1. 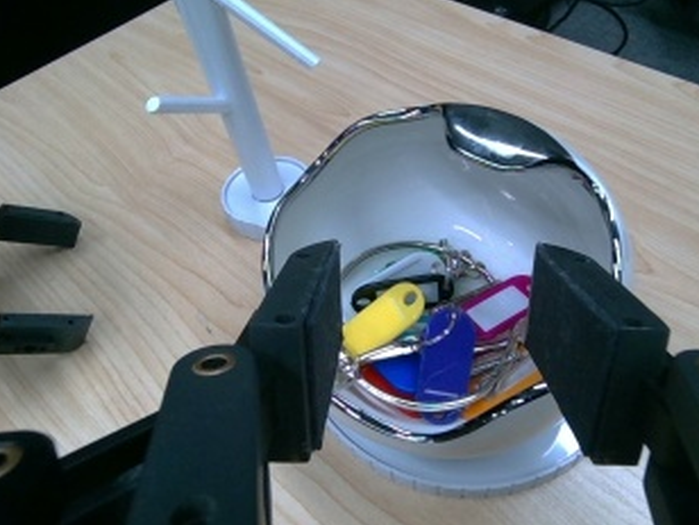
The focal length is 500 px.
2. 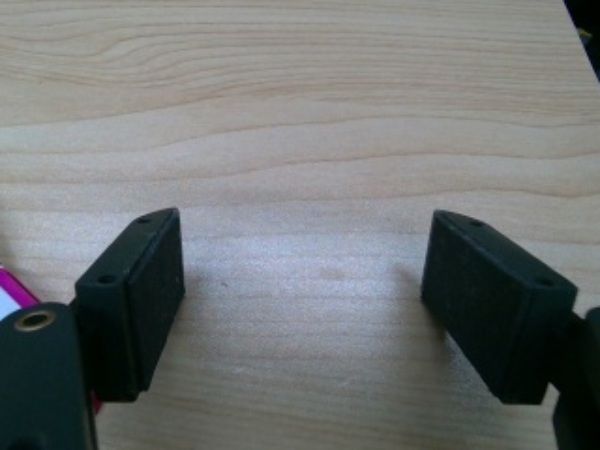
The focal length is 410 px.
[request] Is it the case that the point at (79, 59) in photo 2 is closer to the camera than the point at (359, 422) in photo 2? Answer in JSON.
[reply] {"result": false}
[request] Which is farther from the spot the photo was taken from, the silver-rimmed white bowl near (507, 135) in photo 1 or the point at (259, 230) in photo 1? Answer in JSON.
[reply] {"result": "point at (259, 230) in photo 1"}
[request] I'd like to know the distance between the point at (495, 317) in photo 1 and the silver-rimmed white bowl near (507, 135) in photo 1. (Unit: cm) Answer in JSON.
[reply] {"result_cm": 8.4}
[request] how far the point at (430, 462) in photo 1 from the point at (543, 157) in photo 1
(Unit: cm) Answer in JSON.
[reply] {"result_cm": 13.0}
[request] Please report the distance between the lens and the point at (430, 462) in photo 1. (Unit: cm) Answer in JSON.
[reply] {"result_cm": 20.3}
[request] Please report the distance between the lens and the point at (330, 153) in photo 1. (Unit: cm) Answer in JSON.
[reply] {"result_cm": 20.4}
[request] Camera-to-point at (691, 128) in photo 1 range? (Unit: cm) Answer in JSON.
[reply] {"result_cm": 30.9}
